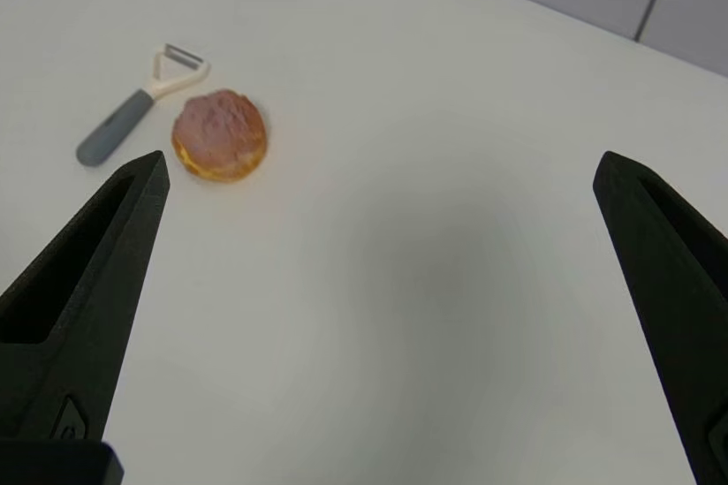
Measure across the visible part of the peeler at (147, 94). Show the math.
Physical size ≈ 15.6 cm
Opposite edges: (76, 157), (193, 54)
Size in pixels = √((193 − 76)² + (157 − 54)²) = 156 px
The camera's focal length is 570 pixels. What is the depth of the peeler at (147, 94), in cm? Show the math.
Distance from the camera = focal length × physical size ÷ size in pixels = 570 × 15.6 ÷ 156 = 57.0 cm
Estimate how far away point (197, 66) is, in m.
0.583
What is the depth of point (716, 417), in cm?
8.5
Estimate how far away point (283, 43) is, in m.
0.583
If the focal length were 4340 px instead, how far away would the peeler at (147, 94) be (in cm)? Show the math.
Distance from the camera = focal length × physical size ÷ size in pixels = 4340 × 15.6 ÷ 156 = 434.0 cm
